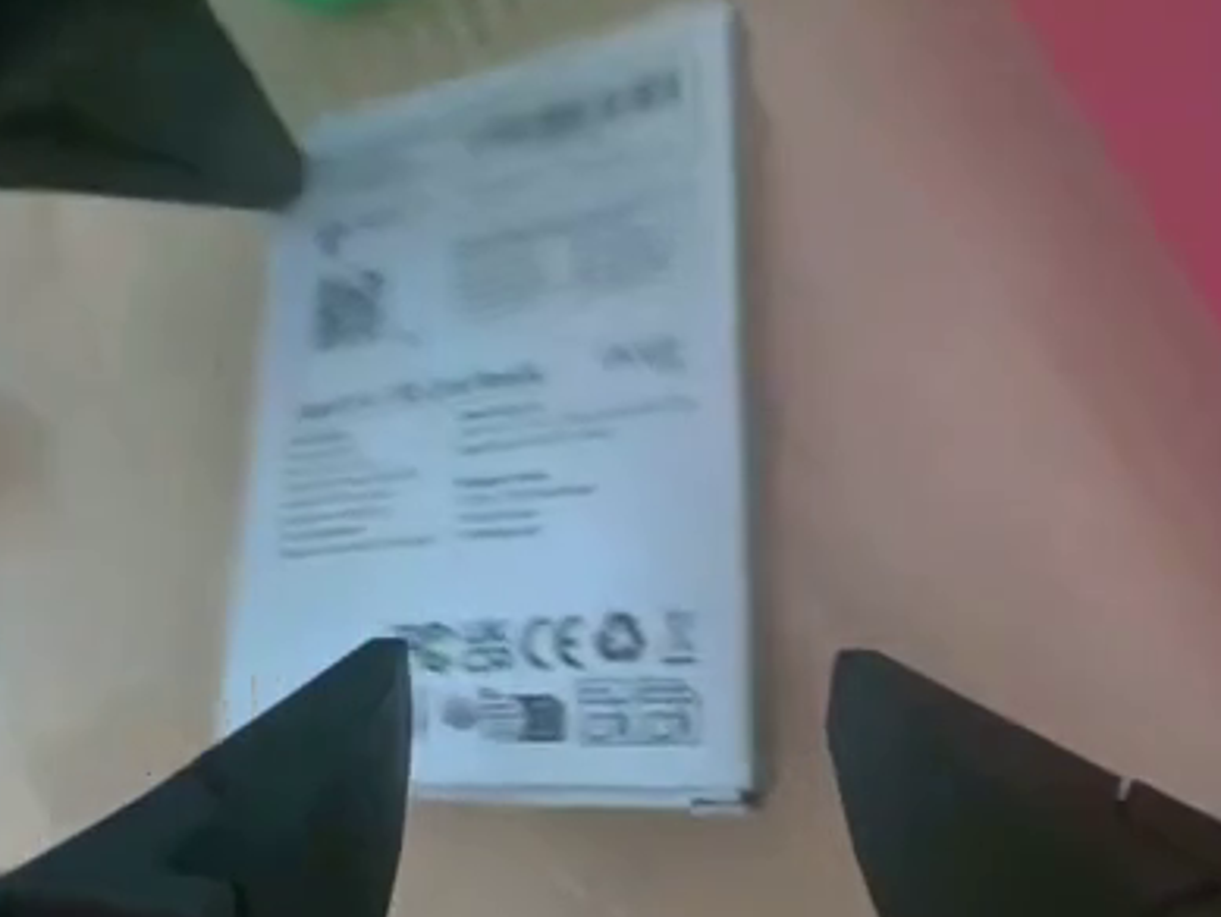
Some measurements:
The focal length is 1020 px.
How long is the packet, measured along its longest visible side? (Unit: centimetres) A rough figure will do.
Answer: 11
Report the depth value at the packet. (Unit: centimetres) A rough figure will do.
Answer: 15
